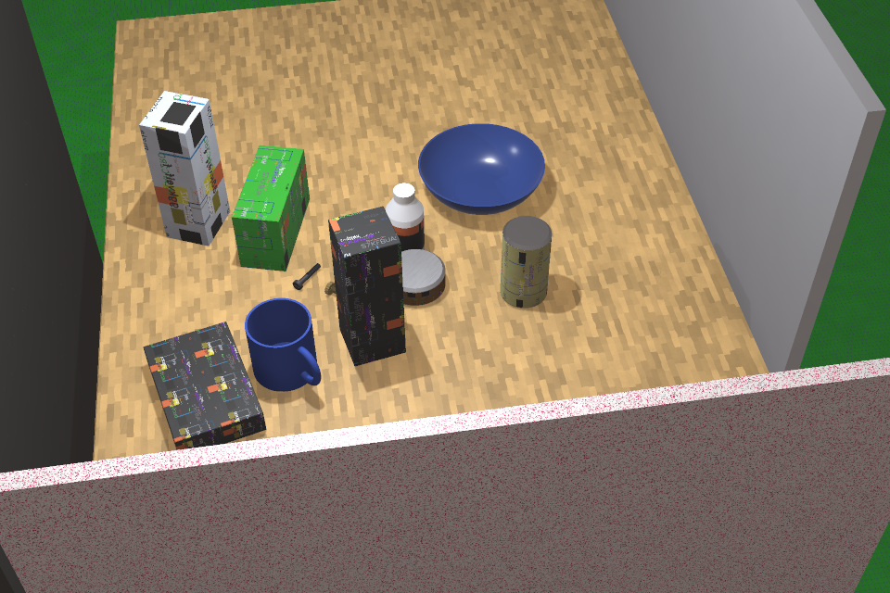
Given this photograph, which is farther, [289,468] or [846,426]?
[846,426]

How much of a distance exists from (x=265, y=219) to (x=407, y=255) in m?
0.205

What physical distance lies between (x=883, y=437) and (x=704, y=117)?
25.88 inches

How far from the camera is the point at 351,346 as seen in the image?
5.125ft

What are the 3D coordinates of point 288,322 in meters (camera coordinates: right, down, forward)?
(-0.208, 0.035, 1.580)

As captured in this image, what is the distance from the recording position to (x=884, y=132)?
3.201 meters

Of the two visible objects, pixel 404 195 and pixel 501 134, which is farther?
pixel 501 134

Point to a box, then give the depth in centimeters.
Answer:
(271, 208), 165.0 centimeters

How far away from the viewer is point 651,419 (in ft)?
3.621

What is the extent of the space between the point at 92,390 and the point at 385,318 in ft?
3.236

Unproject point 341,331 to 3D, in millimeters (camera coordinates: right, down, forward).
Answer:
(-141, 47, 1616)

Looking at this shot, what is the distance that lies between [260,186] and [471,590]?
0.683 m

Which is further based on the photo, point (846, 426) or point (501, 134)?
point (501, 134)

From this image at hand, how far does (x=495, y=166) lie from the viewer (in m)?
1.847

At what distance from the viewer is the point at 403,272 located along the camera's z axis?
1654 millimetres

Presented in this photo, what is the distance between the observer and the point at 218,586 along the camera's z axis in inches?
47.19

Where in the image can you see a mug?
[284, 359]

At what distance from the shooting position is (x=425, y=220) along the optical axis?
177.6 centimetres

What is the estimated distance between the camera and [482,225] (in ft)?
5.801
